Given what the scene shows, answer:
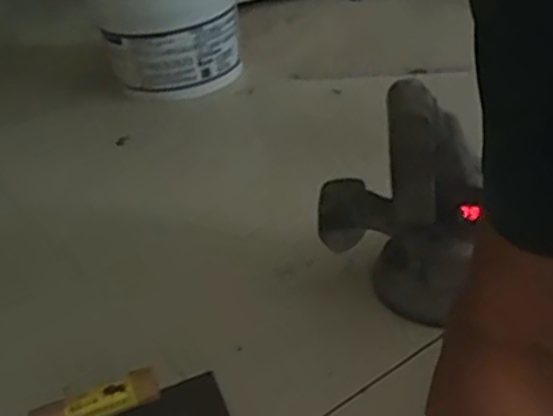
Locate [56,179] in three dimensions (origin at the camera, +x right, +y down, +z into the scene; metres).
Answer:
(-0.324, -0.042, 1.134)

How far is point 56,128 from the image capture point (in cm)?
118.5

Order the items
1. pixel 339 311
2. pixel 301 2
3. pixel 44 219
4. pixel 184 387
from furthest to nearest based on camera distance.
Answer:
pixel 301 2 > pixel 44 219 > pixel 339 311 > pixel 184 387

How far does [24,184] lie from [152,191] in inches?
7.75

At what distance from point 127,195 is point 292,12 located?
54.5 cm

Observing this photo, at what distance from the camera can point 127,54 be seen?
1227 millimetres

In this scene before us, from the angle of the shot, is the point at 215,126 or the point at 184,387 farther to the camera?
the point at 215,126

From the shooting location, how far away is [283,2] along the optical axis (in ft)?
5.123

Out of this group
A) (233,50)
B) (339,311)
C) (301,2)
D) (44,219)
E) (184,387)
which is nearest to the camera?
(184,387)

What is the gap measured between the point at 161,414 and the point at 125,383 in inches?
2.59

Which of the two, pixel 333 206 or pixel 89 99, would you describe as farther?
pixel 89 99

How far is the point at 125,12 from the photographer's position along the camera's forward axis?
1229mm

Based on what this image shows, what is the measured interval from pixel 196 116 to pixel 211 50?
11.3 centimetres

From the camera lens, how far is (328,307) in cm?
74.0

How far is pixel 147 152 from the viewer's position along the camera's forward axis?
1196 millimetres

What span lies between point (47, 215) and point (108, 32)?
329 mm

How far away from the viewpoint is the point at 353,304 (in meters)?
0.748

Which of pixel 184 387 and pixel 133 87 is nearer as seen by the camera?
pixel 184 387

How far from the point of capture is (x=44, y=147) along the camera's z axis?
45.01 inches

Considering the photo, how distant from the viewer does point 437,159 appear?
24.69 inches

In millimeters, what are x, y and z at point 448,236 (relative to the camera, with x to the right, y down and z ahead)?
(153, 25, 671)

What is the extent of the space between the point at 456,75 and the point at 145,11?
0.498 metres

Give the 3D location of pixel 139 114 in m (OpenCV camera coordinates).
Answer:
(-0.218, -0.149, 1.221)
